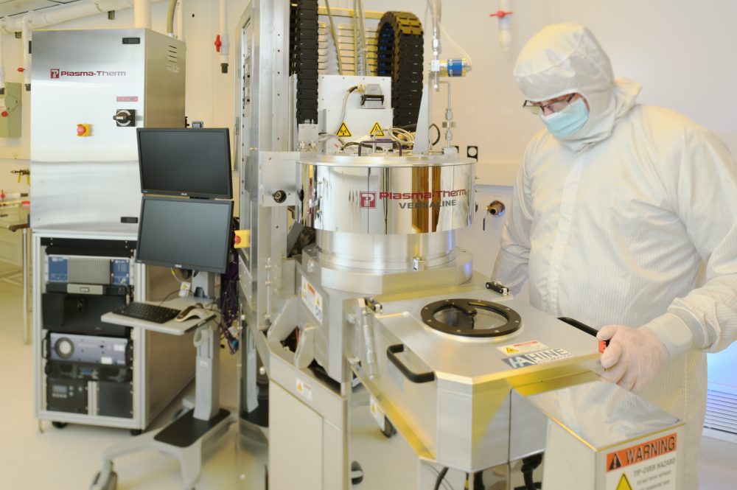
The estimated depth of the chamber lid seen at x=471, y=317 from the camera is 2.21m.
In this photo, of the white glove seen at x=631, y=356 and the keyboard seen at x=147, y=312, the more distant one is the keyboard.
The second computer monitor seen at x=185, y=233 is at a depth of 3.51m.
The vector from the keyboard seen at x=147, y=312 to the white glove seen at x=631, y=356 has a length of 2.14m.
From the look of it, the point at x=314, y=93 is 2.95m from the camera.
The range from the camera to the point at x=73, y=130 is 3.93m.
The segment joining the second computer monitor seen at x=185, y=233 and the chamber lid seen at x=471, y=317 has a length of 1.71m.
